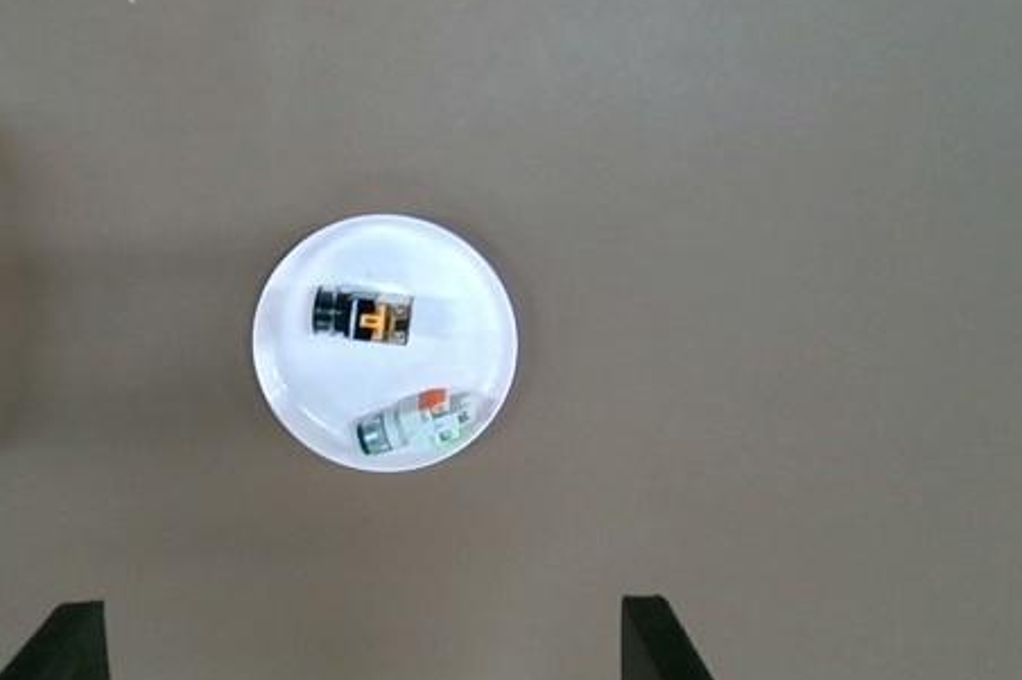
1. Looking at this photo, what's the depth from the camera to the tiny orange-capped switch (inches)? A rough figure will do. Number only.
23
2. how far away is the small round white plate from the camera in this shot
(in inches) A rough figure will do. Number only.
24
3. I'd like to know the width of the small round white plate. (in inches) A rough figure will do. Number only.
7
